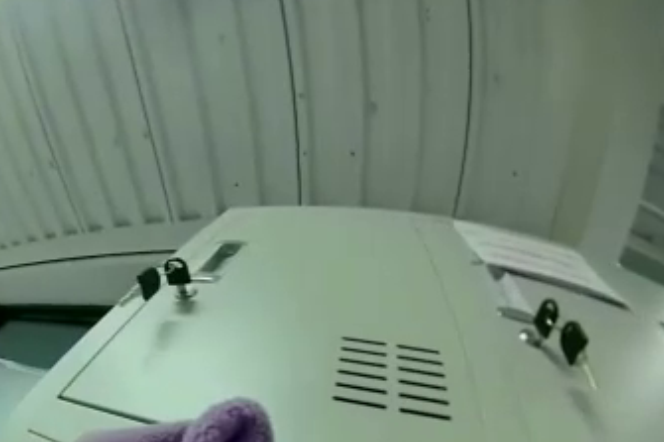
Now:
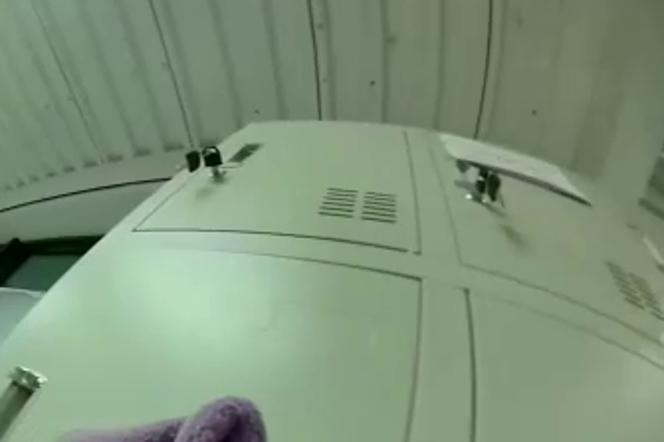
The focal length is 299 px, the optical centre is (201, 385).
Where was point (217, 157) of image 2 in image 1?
[183, 272]
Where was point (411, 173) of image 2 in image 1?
[444, 297]
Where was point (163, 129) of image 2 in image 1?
[143, 201]
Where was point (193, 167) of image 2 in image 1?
[152, 291]
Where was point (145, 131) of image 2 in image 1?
[125, 202]
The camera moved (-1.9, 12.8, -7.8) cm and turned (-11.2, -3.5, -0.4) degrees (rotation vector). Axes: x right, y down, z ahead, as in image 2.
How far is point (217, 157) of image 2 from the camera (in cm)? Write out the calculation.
Same point in image 1: (183, 272)
Lens distortion: too large to triangulate
Depth ≈ 30.6 cm
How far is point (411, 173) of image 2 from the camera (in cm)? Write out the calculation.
Same point in image 1: (444, 297)
Lens distortion: too large to triangulate
Depth ≈ 25.3 cm
